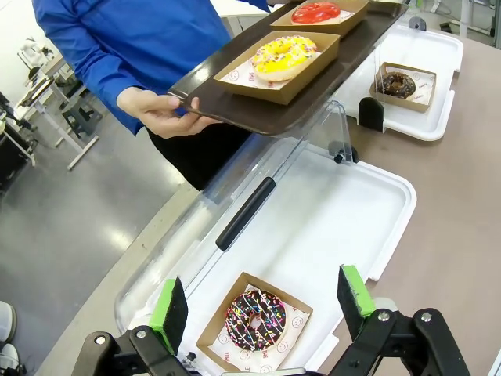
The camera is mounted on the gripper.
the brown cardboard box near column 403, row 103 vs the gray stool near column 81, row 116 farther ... the gray stool
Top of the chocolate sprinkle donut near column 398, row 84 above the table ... 4 centimetres
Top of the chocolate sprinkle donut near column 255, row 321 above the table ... 5 centimetres
